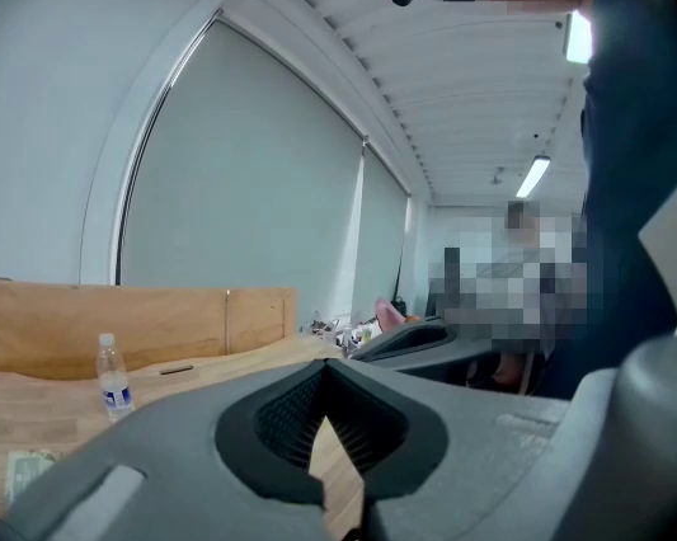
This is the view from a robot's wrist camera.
Operator: Of the spot at (240, 313) and the spot at (200, 376), is the latter farther from the camera? Answer yes or no.
Robot: No
Operator: Tell me the distance between the camera and the spot at (386, 212). Report lengths in centimetres. Round it.
Robot: The spot at (386, 212) appears at a camera distance of 278 cm.
Operator: does the spot at (455, 156) sit closer to the lens than the spot at (362, 136) does
Answer yes or no.
Robot: No
Operator: I want to know how far the spot at (357, 340) is from the camera. Report lengths in centimetres. Round it.
Robot: The depth at the spot at (357, 340) is 191 cm.
Operator: I want to know how far the spot at (318, 118) is from the camera. Report lengths in centimetres. Round it.
Robot: The camera sees the spot at (318, 118) at a depth of 138 cm.
Operator: Estimate the distance that separates the spot at (318, 118) and the spot at (357, 340). Report lengths in centimetres. Round it.
Robot: As the crow flies, the spot at (318, 118) to the spot at (357, 340) is 213 cm.
